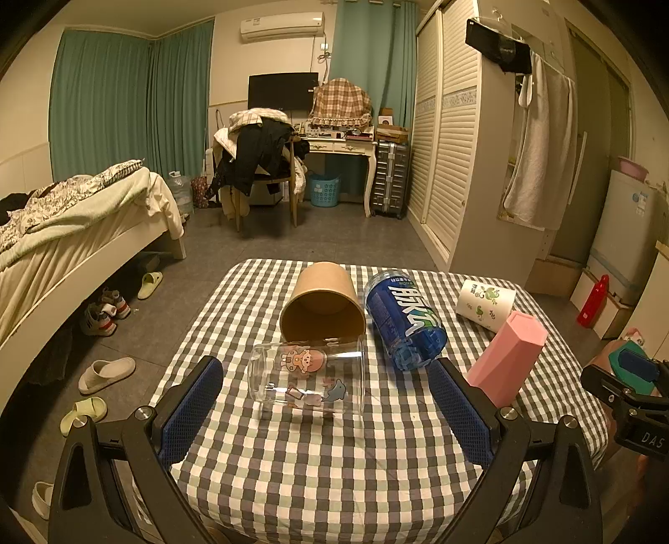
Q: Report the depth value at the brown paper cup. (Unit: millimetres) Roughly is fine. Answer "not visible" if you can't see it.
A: 306 millimetres
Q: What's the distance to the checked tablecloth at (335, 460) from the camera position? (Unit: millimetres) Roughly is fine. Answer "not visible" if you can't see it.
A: 179 millimetres
